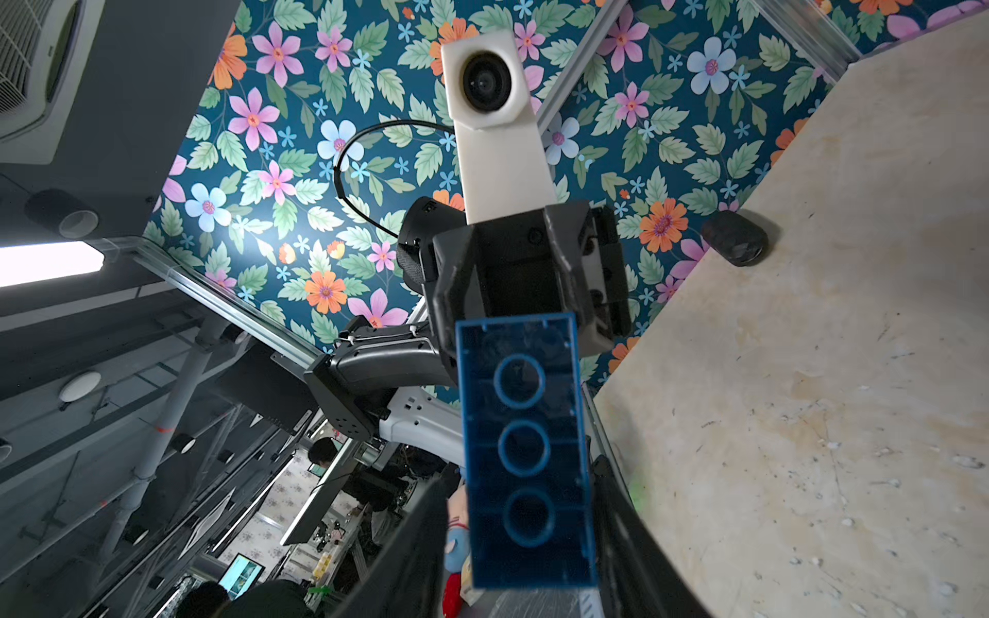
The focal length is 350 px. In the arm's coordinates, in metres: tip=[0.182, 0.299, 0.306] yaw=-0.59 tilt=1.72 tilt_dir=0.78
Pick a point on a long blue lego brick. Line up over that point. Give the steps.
Long blue lego brick: pixel (516, 355)
Where the gripper would land: (512, 498)
Gap right in the picture ~ 0.030 m
Gap up in the picture ~ 0.005 m
Picture right, in the arm's axes = (cos(yaw), sin(yaw)) = (cos(-0.59), sin(-0.59)) = (0.831, -0.556)
Picture up, in the arm's axes = (-sin(yaw), cos(yaw)) = (0.556, 0.831)
Move = gap right * picture right + gap up * picture up = 0.030 * (0.831, -0.556) + 0.005 * (0.556, 0.831) = (0.028, -0.013) m
Target = tip + move = (0.182, 0.299) + (0.028, -0.013) = (0.210, 0.286) m
Distance to move = sqrt(0.028**2 + (-0.013)**2) = 0.031 m
Already lined up (within 0.02 m)? 0.031 >= 0.02, so no
